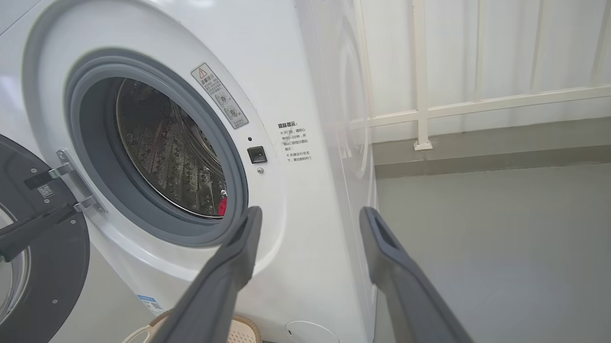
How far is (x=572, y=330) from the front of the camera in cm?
40.7

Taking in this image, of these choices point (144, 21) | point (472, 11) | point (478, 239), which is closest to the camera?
point (144, 21)

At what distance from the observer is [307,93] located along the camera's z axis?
0.762ft

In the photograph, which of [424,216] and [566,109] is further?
[566,109]

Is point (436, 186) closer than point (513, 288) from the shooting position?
No

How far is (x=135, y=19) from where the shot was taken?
0.26 metres

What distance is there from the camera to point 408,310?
0.06 m

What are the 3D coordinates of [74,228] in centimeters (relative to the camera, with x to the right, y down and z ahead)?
(-41.7, 10.3, 42.9)

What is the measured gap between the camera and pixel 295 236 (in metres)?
0.33

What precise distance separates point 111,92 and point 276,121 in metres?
0.33

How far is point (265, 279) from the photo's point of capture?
395 mm

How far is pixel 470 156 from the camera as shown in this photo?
0.89 metres

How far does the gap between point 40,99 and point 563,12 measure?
4.240 feet

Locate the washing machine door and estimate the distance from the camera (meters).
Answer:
(56,274), 0.403 meters

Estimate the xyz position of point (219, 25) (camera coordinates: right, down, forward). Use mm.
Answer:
(-79, -135, 226)

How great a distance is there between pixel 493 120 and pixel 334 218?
1006mm

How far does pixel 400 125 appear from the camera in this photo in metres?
1.02

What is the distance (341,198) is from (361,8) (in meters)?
0.80
